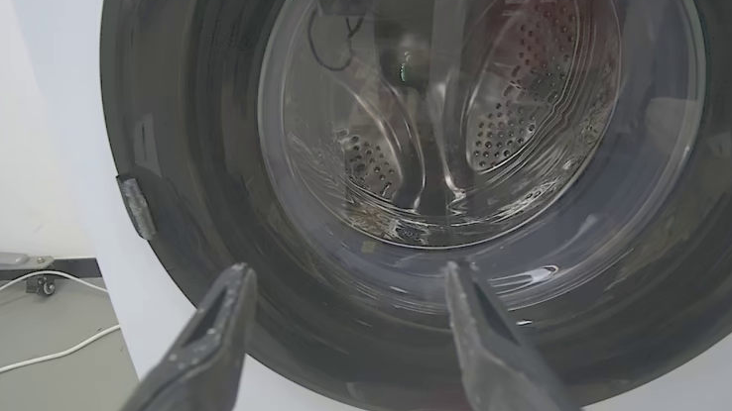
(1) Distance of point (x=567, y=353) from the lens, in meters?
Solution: approx. 0.403 meters
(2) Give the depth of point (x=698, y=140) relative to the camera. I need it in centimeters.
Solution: approx. 33.4 centimeters
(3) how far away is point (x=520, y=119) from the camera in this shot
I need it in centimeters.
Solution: approx. 41.1 centimeters
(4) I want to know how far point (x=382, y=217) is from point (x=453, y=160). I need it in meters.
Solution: approx. 0.081 meters
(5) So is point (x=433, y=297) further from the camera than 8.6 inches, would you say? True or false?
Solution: true
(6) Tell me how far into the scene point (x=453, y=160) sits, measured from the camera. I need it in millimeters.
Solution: approx. 433 millimeters
